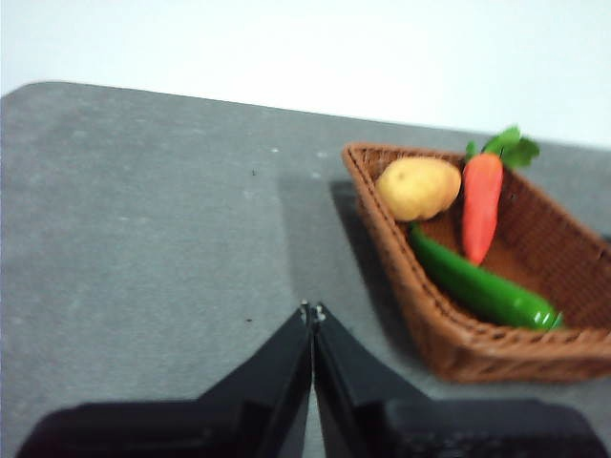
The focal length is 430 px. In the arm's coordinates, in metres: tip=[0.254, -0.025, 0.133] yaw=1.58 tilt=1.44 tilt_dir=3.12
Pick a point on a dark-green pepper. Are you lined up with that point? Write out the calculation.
Dark-green pepper: at (482, 285)
Where the gripper would land if lowered straight down: below the image
Gap right in the image ≈ 0.140 m
Gap up in the image ≈ 0.157 m
Image right, in the arm's axes = (cos(yaw), sin(yaw)) = (cos(1.58), sin(1.58)) = (-0.009, 1.000)
Image up, in the arm's axes = (-sin(yaw), cos(yaw)) = (-1.000, -0.009)
Move = gap right × image right + gap up × image up = 0.140 × (-0.009, 1.000) + 0.157 × (-1.000, -0.009) = (-0.158, 0.139) m
Target = tip + move = (0.254, -0.025) + (-0.158, 0.139) = (0.096, 0.114) m
Length of the move = √((-0.158)² + 0.139²) = 0.210 m
Lined up (within 0.02 m)? 0.210 ≥ 0.02, so no
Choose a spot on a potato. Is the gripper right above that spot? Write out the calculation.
Potato: at (417, 187)
Where the gripper would land if lowered straight down: below the image
Gap right in the image ≈ 0.111 m
Gap up in the image ≈ 0.274 m
Image right, in the arm's axes = (cos(yaw), sin(yaw)) = (cos(1.58), sin(1.58)) = (-0.009, 1.000)
Image up, in the arm's axes = (-sin(yaw), cos(yaw)) = (-1.000, -0.009)
Move = gap right × image right + gap up × image up = 0.111 × (-0.009, 1.000) + 0.274 × (-1.000, -0.009) = (-0.275, 0.109) m
Target = tip + move = (0.254, -0.025) + (-0.275, 0.109) = (-0.021, 0.084) m
Length of the move = √((-0.275)² + 0.109²) = 0.296 m
Lined up (within 0.02 m)? 0.296 ≥ 0.02, so no
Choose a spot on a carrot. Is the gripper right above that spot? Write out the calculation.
Carrot: at (480, 204)
Where the gripper would land if lowered straight down: below the image
Gap right in the image ≈ 0.171 m
Gap up in the image ≈ 0.266 m
Image right, in the arm's axes = (cos(yaw), sin(yaw)) = (cos(1.58), sin(1.58)) = (-0.009, 1.000)
Image up, in the arm's axes = (-sin(yaw), cos(yaw)) = (-1.000, -0.009)
Move = gap right × image right + gap up × image up = 0.171 × (-0.009, 1.000) + 0.266 × (-1.000, -0.009) = (-0.268, 0.169) m
Target = tip + move = (0.254, -0.025) + (-0.268, 0.169) = (-0.014, 0.144) m
Length of the move = √((-0.268)² + 0.169²) = 0.317 m
Lined up (within 0.02 m)? 0.317 ≥ 0.02, so no
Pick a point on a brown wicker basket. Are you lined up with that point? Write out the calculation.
Brown wicker basket: at (432, 314)
Where the gripper would land if lowered straight down: below the image
Gap right in the image ≈ 0.081 m
Gap up in the image ≈ 0.091 m
Image right, in the arm's axes = (cos(yaw), sin(yaw)) = (cos(1.58), sin(1.58)) = (-0.009, 1.000)
Image up, in the arm's axes = (-sin(yaw), cos(yaw)) = (-1.000, -0.009)
Move = gap right × image right + gap up × image up = 0.081 × (-0.009, 1.000) + 0.091 × (-1.000, -0.009) = (-0.092, 0.080) m
Target = tip + move = (0.254, -0.025) + (-0.092, 0.080) = (0.162, 0.055) m
Length of the move = √((-0.092)² + 0.080²) = 0.122 m
Lined up (within 0.02 m)? 0.122 ≥ 0.02, so no
